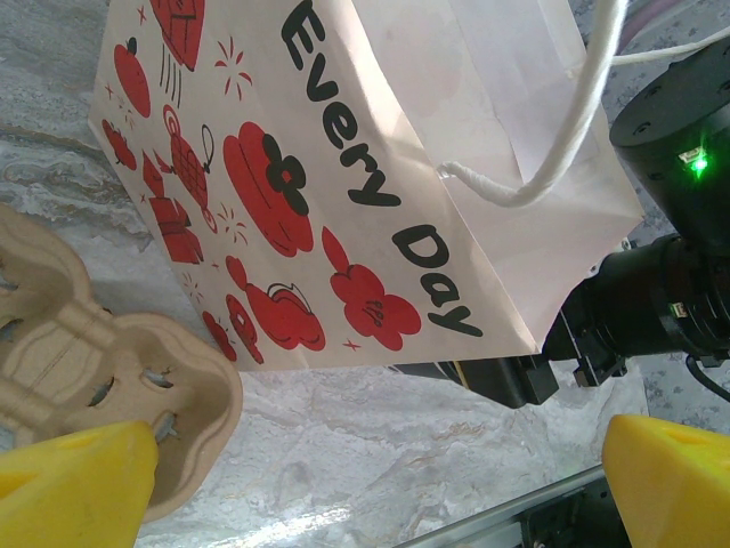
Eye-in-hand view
Q1. Can you tell me which is farther away, the surface at (51, 452) or the cardboard cup carrier near (103, 365)?
A1. The cardboard cup carrier near (103, 365), it's more distant.

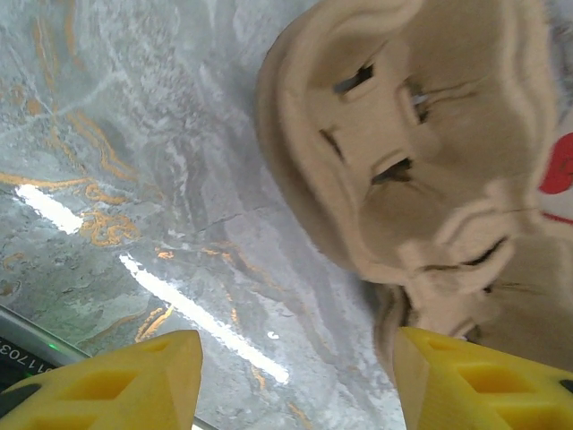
Q2. Can you tell me which is farther away, the surface at (536, 378) or the surface at (187, 328)?
A2. The surface at (187, 328), it's more distant.

